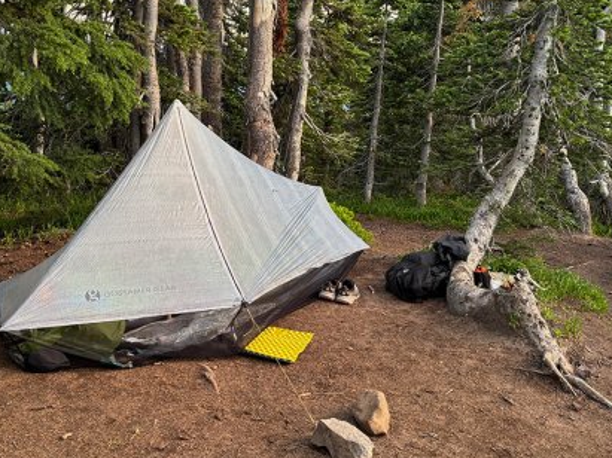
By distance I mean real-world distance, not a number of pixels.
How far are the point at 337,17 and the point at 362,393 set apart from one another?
13038mm

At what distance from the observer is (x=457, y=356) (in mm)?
5961

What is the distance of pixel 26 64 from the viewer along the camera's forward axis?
26.6 feet

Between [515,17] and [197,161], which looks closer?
[197,161]

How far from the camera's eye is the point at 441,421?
4.65 m

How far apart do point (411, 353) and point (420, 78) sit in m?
12.6

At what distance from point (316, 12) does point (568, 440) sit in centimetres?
1330

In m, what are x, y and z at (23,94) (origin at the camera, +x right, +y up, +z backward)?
(-4.34, 2.07, -7.99)

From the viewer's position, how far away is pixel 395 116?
1892 cm

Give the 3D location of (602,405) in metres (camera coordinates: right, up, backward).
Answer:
(2.75, -1.64, -5.19)

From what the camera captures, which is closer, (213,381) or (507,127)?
(213,381)

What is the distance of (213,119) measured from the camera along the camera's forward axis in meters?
14.0

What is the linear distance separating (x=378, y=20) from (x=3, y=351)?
14646 millimetres

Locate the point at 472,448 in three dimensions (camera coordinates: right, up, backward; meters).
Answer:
(1.30, -1.72, -4.30)

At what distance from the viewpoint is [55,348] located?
4.94 m

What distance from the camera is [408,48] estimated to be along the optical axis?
54.9 ft

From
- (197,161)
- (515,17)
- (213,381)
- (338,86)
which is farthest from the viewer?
(338,86)

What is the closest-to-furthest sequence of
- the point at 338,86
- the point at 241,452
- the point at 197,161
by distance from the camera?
1. the point at 241,452
2. the point at 197,161
3. the point at 338,86

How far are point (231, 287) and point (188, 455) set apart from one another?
1.89 meters

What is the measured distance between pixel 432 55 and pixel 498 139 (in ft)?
24.1

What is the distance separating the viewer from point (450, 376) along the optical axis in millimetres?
5484

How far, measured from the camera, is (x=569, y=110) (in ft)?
29.1

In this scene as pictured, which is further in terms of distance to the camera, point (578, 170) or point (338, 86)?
point (338, 86)
